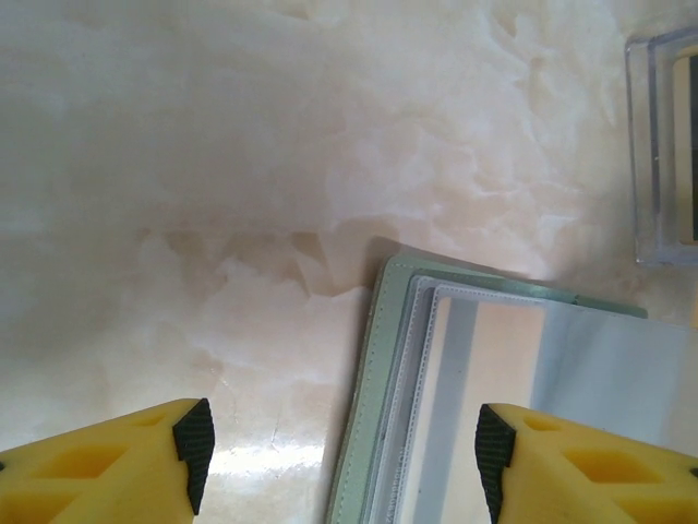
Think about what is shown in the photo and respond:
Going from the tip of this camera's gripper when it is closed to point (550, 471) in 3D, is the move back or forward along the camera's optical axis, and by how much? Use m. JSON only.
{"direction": "back", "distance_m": 0.031}

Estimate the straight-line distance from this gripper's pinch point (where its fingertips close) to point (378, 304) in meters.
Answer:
0.055

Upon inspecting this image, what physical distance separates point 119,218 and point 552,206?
16.5 cm

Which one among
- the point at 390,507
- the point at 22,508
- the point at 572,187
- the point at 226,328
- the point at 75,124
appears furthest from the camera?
the point at 572,187

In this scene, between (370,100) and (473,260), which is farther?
(473,260)

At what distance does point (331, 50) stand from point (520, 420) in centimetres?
11.6

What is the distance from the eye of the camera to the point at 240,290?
12.8 cm

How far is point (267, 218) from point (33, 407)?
0.079 meters

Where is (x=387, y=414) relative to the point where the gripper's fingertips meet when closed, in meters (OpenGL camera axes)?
(0.015, -0.016, -0.051)

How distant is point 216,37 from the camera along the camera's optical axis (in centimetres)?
11.8

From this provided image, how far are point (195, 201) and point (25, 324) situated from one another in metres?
0.052

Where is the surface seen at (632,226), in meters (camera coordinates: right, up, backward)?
(0.142, 0.019, -0.208)

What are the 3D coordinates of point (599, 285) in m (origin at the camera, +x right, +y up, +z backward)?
(0.122, -0.009, -0.202)

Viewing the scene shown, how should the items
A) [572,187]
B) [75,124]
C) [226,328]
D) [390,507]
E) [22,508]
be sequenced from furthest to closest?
[572,187]
[390,507]
[226,328]
[75,124]
[22,508]

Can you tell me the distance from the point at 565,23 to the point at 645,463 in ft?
0.582

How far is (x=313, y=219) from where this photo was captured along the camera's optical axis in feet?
0.447

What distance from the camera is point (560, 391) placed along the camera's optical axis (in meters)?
0.181

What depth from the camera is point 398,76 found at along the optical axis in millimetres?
144

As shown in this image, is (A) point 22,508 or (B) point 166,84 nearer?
(A) point 22,508

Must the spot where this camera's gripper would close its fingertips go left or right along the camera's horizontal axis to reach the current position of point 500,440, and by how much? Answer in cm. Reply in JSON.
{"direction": "right", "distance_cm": 2.9}

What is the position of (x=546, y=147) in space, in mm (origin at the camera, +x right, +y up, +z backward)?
(86, 49, -178)

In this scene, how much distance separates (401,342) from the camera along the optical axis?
0.474 ft

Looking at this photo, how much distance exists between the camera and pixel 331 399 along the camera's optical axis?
14.5cm

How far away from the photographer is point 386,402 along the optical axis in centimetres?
14.4

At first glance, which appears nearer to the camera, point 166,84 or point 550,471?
point 550,471

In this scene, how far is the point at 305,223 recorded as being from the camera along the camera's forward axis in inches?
5.32

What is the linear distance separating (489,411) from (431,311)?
0.204 feet
